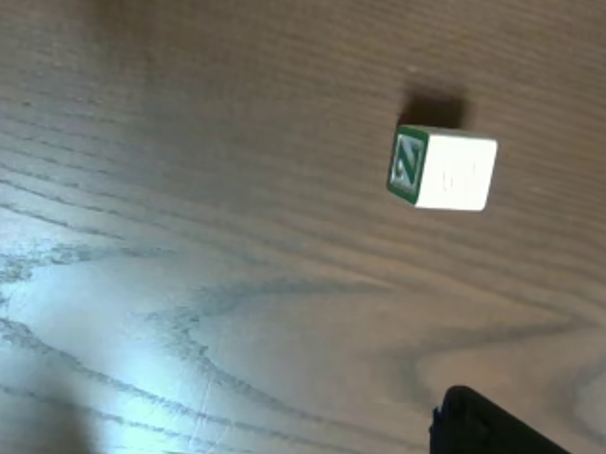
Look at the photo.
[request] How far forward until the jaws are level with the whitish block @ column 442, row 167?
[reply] 15.1 cm
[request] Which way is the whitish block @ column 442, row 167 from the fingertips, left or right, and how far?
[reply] 9.0 cm to the right
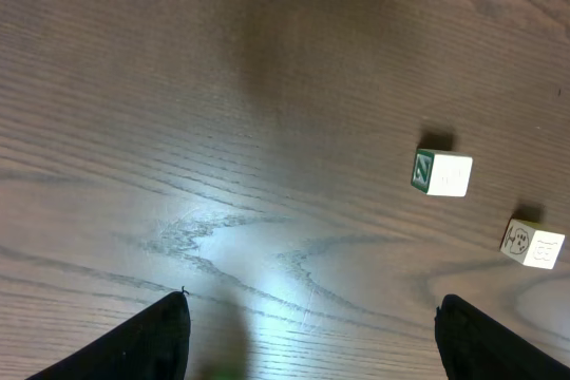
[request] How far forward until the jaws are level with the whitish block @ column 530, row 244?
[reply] 15.2 cm
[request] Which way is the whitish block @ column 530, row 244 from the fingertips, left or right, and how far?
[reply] 17.1 cm to the right
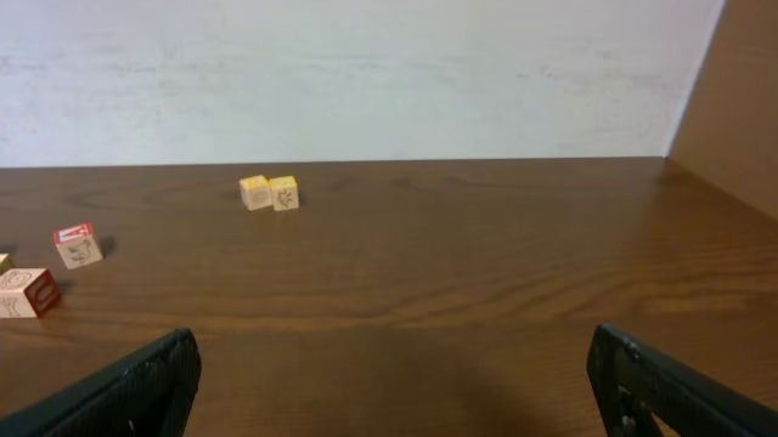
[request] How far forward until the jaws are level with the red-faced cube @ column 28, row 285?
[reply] 18.6 cm
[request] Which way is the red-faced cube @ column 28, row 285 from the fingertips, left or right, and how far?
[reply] 28.5 cm to the left
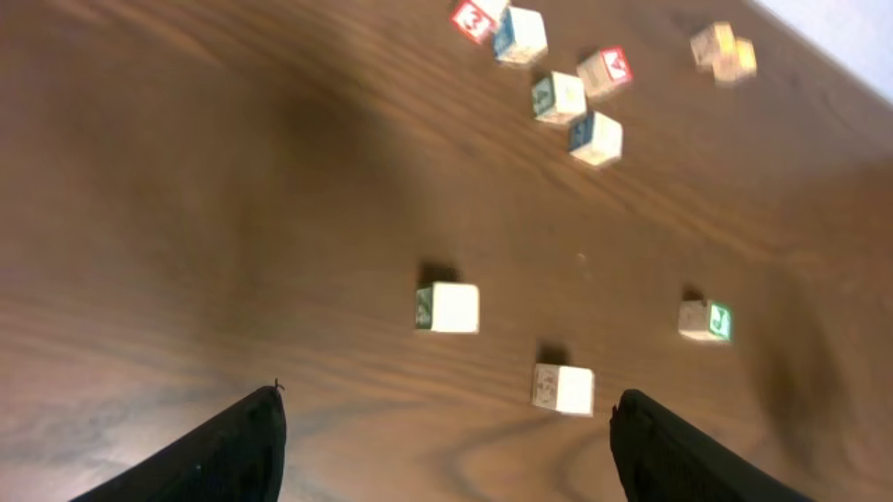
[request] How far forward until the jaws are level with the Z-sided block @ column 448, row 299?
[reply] 16.9 cm
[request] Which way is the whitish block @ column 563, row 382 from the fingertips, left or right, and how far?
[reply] 7.8 cm to the right
